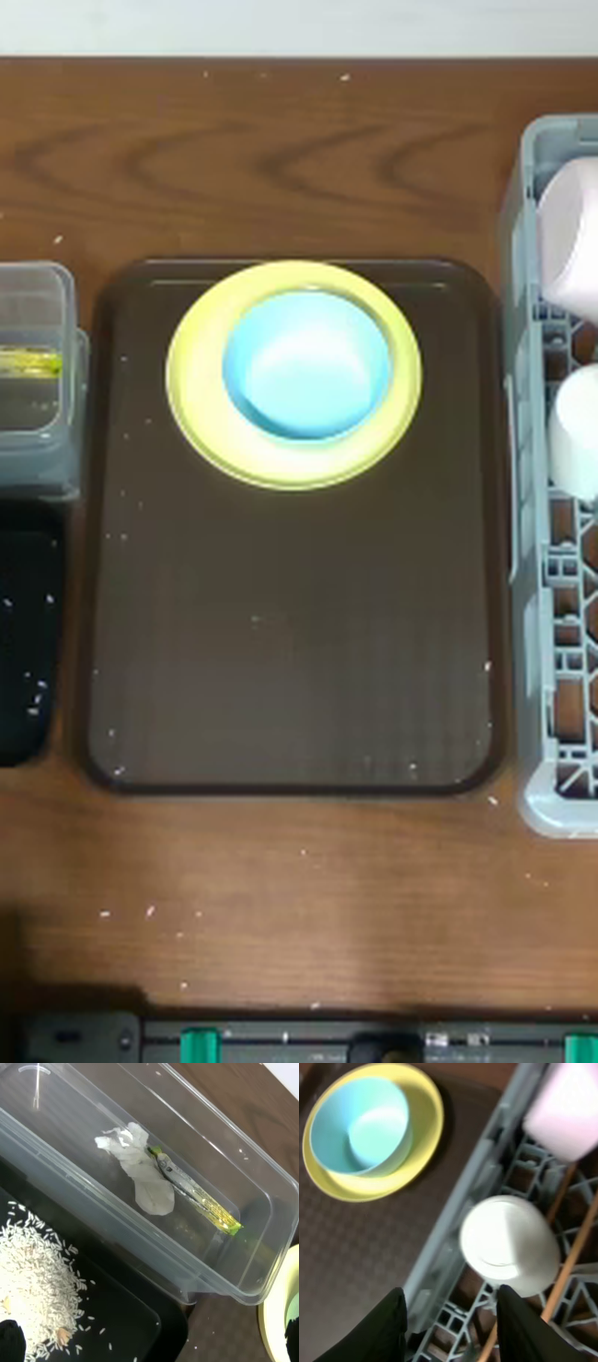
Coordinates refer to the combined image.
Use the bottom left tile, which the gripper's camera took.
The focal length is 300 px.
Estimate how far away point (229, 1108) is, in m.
0.415
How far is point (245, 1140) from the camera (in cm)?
27.2
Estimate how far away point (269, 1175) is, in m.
0.286
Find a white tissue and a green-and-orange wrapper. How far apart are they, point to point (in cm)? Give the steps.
White tissue: at (136, 1168), depth ≈ 29.8 cm
Green-and-orange wrapper: at (197, 1201), depth ≈ 31.4 cm
Gap across the image ≈ 7.0 cm
Depth gap = 31.4 − 29.8 = 1.6 cm
Distance = √(gap across the image² + depth gap²) = √(7.0² + 1.6²) = 7.2 cm
